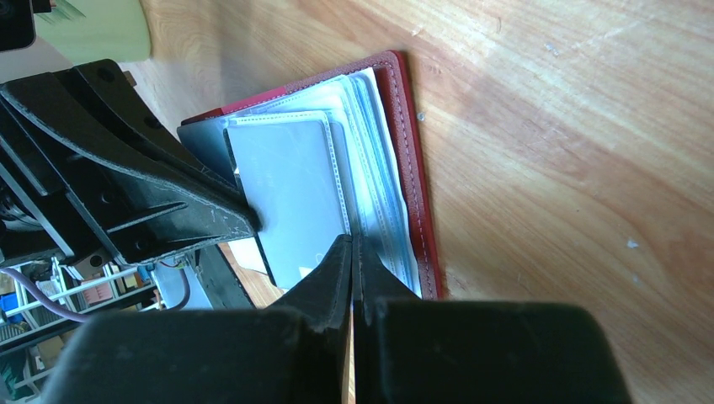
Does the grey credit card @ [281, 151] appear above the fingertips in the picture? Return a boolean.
true

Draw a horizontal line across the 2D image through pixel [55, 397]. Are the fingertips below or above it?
above

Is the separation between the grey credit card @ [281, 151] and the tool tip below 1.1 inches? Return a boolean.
false

